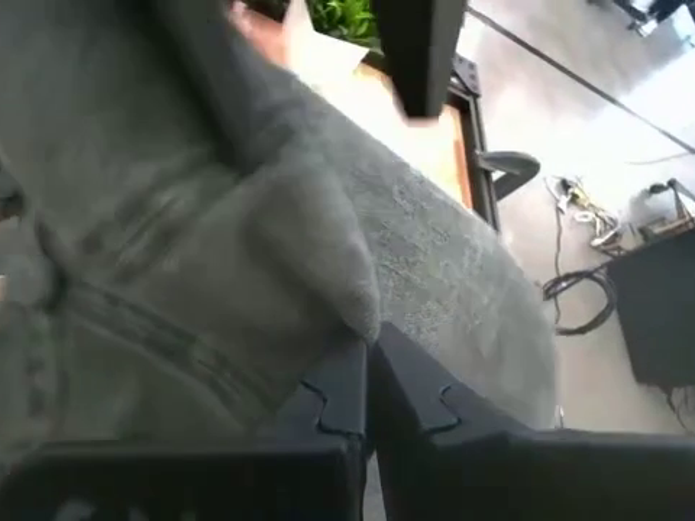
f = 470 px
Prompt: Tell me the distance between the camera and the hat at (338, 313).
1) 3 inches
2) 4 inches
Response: 2)

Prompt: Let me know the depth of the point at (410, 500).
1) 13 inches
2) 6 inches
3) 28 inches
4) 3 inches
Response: 4)

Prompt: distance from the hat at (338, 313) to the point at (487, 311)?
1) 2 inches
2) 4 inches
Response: 1)

